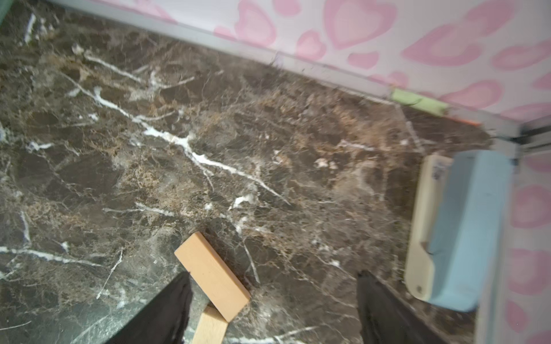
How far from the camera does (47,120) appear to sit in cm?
23.8

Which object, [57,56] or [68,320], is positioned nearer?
[68,320]

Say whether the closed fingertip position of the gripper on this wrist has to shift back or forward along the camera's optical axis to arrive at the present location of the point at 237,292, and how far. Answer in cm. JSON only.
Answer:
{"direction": "forward", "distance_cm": 10.9}

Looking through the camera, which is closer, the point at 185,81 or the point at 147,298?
the point at 147,298

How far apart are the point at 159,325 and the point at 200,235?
15.1 cm

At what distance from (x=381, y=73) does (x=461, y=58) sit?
7.9 cm

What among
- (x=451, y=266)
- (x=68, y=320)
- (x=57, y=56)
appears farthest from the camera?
(x=57, y=56)

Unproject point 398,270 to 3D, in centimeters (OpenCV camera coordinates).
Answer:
(14.5, 10.6, 22.4)

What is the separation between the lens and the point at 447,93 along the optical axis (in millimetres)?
263

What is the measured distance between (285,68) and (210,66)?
0.324 feet

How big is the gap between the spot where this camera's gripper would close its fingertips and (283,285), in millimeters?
143

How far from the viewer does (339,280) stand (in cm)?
22.1

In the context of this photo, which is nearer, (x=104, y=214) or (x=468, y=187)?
(x=468, y=187)

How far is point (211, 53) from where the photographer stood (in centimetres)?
25.7

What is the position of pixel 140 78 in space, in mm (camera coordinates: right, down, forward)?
(-172, -113, 249)

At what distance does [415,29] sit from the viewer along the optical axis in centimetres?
20.0

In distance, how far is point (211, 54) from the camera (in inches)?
10.10

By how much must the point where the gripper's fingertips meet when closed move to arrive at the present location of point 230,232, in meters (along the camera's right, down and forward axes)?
(-0.050, 0.015, 0.131)

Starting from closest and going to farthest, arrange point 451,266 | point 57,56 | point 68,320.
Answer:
point 451,266 < point 68,320 < point 57,56

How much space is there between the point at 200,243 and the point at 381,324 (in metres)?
0.181

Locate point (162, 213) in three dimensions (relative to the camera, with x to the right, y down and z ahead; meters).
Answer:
(-0.131, 0.045, 0.227)

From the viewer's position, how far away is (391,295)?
76mm

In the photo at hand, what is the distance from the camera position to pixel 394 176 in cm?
24.0

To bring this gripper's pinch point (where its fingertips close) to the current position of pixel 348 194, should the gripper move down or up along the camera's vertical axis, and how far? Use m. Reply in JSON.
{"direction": "up", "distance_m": 0.026}

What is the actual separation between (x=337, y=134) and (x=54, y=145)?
349 mm

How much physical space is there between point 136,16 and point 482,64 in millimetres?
433

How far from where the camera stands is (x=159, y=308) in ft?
0.232
